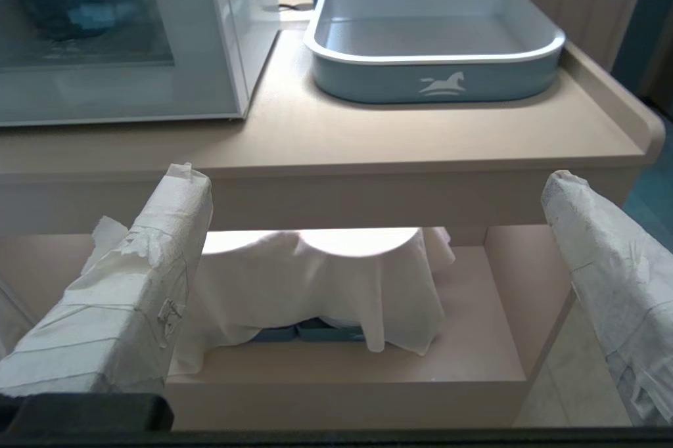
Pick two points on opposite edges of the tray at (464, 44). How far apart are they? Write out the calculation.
Real span ≈ 32.1 cm
Edges: (310, 49), (564, 41)
Span in the image = √((564 − 310)² + (49 − 41)²) = 254 px
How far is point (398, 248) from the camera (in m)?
0.700
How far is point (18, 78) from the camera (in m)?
0.482
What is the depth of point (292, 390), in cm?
80.6
